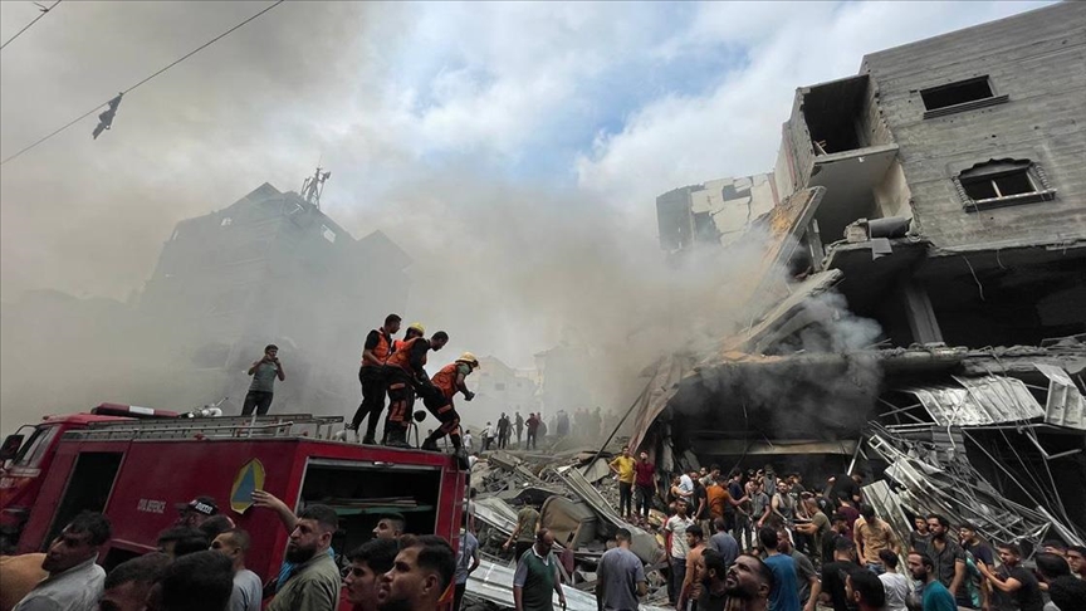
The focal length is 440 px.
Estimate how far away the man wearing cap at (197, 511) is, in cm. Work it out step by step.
Opposite edges: (175, 523), (218, 507)
Actual span ~ 33.5 cm
Apparent span = sqrt((218 - 175)**2 + (523 - 507)**2) = 46 px
Depth = focal length * actual span / apparent span = 440 * 33.5 / 46 = 320.4 cm
